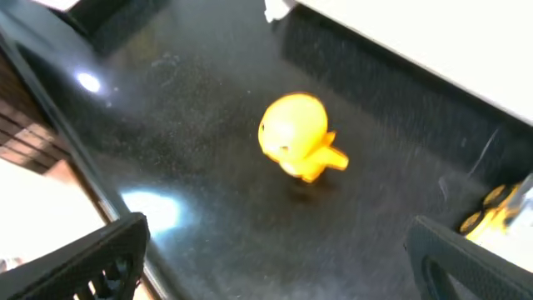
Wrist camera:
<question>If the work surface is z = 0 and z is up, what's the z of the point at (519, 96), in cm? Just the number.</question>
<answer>9.6</answer>
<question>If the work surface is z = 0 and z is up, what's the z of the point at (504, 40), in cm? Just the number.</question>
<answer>9.8</answer>
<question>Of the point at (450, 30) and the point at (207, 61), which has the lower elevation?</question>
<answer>point at (207, 61)</answer>
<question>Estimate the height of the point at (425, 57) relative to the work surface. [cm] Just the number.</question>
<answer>9.5</answer>
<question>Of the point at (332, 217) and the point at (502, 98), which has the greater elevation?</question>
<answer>point at (502, 98)</answer>
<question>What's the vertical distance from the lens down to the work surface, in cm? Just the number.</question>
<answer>34.9</answer>
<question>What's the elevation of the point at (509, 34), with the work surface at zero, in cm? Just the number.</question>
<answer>9.9</answer>
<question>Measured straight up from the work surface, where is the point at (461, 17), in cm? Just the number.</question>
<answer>9.7</answer>
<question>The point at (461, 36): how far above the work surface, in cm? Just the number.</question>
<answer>9.7</answer>
